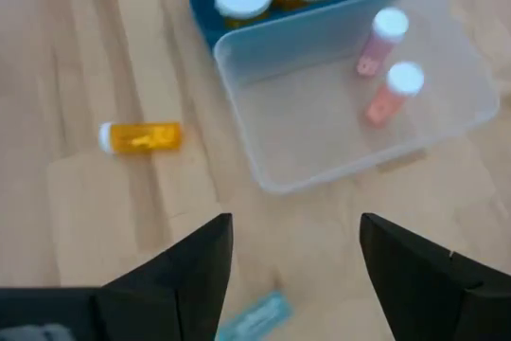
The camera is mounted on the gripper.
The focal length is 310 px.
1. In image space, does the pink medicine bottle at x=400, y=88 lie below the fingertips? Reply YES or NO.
NO
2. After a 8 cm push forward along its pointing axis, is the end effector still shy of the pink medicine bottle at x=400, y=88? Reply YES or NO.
YES
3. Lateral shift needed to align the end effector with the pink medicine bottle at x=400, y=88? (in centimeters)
right: 8.7 cm
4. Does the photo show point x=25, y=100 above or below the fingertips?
above
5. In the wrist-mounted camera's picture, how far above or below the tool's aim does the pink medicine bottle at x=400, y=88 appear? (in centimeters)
up: 3.4 cm
